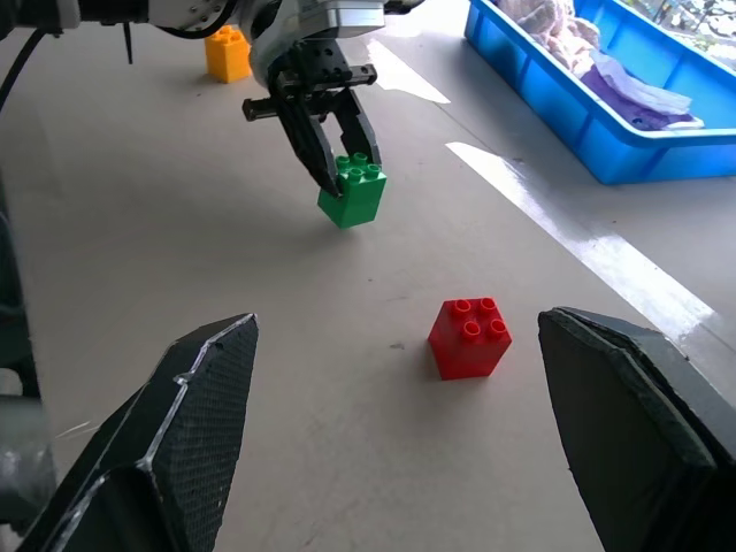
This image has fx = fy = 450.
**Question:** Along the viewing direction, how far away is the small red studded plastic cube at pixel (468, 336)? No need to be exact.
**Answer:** 24 cm

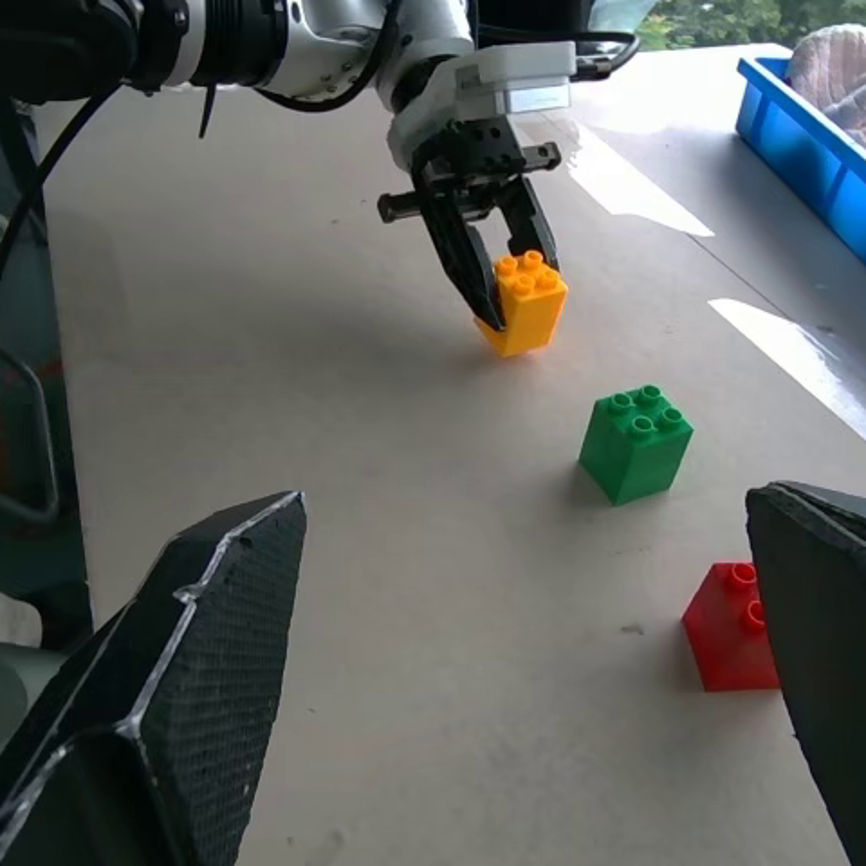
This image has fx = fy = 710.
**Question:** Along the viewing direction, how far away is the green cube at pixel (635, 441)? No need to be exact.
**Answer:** 29 cm

